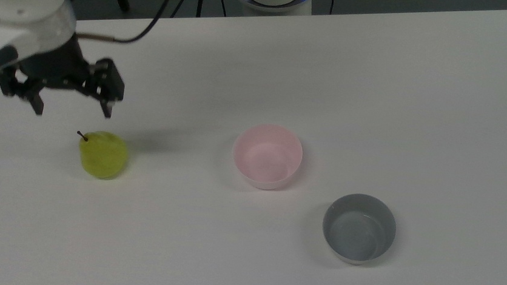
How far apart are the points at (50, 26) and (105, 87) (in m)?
0.155
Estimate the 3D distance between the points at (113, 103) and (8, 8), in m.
0.222
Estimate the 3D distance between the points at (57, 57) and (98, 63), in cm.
6.4
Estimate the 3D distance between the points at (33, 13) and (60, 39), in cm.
4.9
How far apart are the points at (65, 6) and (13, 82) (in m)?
0.186
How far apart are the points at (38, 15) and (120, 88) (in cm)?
17.6
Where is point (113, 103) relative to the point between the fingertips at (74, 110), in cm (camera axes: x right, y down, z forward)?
5.9, -0.7, -0.9
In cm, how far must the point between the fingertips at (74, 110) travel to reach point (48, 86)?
6.8
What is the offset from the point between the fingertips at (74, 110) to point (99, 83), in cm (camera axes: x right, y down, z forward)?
5.0, -2.8, -3.8
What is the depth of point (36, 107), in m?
0.742
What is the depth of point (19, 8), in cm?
54.6
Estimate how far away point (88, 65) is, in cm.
68.5
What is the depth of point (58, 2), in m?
0.572
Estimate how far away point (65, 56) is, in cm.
63.5
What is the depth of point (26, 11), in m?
0.550
